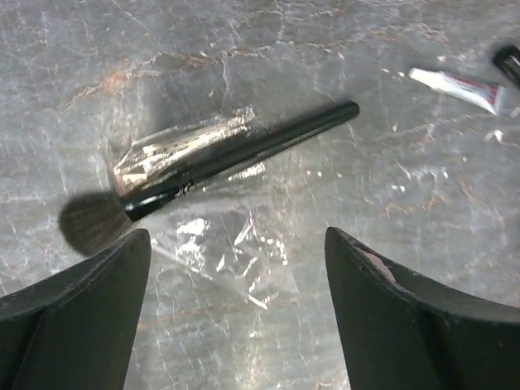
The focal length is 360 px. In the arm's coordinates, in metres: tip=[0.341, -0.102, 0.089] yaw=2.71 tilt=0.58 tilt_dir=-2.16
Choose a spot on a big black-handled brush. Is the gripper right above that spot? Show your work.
Big black-handled brush: at (99, 215)
Where the gripper would land: (223, 183)
Error right in the image ≈ -0.074 m
Error up in the image ≈ -0.012 m
Image right, in the arm's axes = (cos(yaw), sin(yaw)) = (cos(2.71), sin(2.71)) = (-0.908, 0.418)
Image up, in the arm's axes = (-sin(yaw), cos(yaw)) = (-0.418, -0.908)
Move = error right × image right + error up × image up = -0.074 × (-0.908, 0.418) + (-0.012) × (-0.418, -0.908) = (0.072, -0.020) m
Goal = tip + move = (0.341, -0.102) + (0.072, -0.020) = (0.413, -0.122) m
Distance to move = √(0.072² + (-0.020)²) = 0.075 m
Lined up (within 0.02 m)? 0.075 ≥ 0.02, so no
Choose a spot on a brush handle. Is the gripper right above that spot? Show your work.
Brush handle: at (146, 199)
Where the gripper would land: (223, 183)
Error right in the image ≈ -0.047 m
Error up in the image ≈ -0.005 m
Image right, in the arm's axes = (cos(yaw), sin(yaw)) = (cos(2.71), sin(2.71)) = (-0.908, 0.418)
Image up, in the arm's axes = (-sin(yaw), cos(yaw)) = (-0.418, -0.908)
Move = error right × image right + error up × image up = -0.047 × (-0.908, 0.418) + (-0.005) × (-0.418, -0.908) = (0.045, -0.015) m
Goal = tip + move = (0.341, -0.102) + (0.045, -0.015) = (0.386, -0.117) m
Distance to move = √(0.045² + (-0.015)²) = 0.047 m
Lined up (within 0.02 m)? 0.047 ≥ 0.02, so no
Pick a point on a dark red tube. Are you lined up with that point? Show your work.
Dark red tube: at (519, 69)
Where the gripper would land: (223, 183)
Error right in the image ≈ 0.178 m
Error up in the image ≈ 0.068 m
Image right, in the arm's axes = (cos(yaw), sin(yaw)) = (cos(2.71), sin(2.71)) = (-0.908, 0.418)
Image up, in the arm's axes = (-sin(yaw), cos(yaw)) = (-0.418, -0.908)
Move = error right × image right + error up × image up = 0.178 × (-0.908, 0.418) + 0.068 × (-0.418, -0.908) = (-0.190, 0.013) m
Goal = tip + move = (0.341, -0.102) + (-0.190, 0.013) = (0.151, -0.089) m
Distance to move = √((-0.190)² + 0.013²) = 0.190 m
Lined up (within 0.02 m)? 0.190 ≥ 0.02, so no
